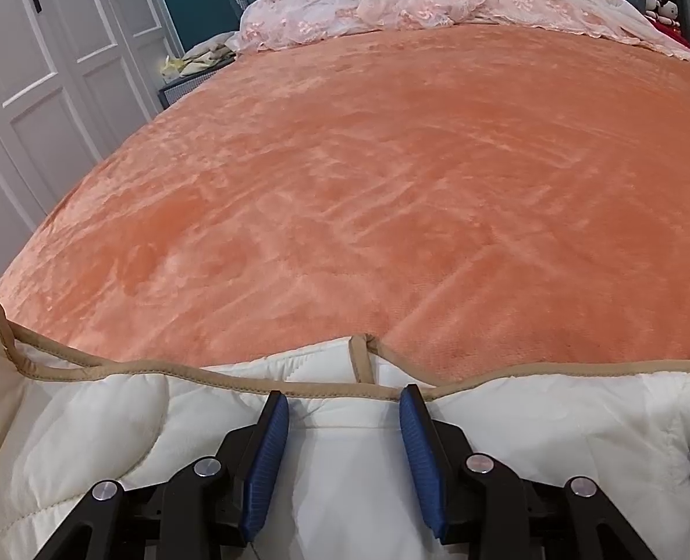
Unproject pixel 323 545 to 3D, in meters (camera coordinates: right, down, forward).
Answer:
(-0.006, 0.076, 0.083)

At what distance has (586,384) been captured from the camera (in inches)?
4.08

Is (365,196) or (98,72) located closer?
(365,196)

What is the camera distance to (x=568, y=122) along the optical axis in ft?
0.835

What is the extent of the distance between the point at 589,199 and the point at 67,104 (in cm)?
146.2

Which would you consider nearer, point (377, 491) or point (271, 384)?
point (377, 491)

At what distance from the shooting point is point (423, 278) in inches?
6.36

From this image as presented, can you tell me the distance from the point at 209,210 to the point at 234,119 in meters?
0.234

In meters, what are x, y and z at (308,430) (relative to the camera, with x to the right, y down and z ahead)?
(-0.013, 0.051, 0.115)

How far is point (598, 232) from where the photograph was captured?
0.518 feet

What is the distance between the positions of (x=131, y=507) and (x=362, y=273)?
138 mm

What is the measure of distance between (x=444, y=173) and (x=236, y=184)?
0.158m

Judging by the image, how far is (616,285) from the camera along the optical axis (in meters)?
0.133

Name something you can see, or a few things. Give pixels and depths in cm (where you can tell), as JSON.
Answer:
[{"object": "cream quilt", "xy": [51, 452]}, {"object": "orange bed", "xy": [401, 190], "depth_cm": 21.7}]

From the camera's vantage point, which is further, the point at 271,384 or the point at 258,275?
the point at 258,275

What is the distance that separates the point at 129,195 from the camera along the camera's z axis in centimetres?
31.8

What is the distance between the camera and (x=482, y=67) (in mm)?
417

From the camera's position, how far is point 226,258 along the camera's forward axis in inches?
8.01
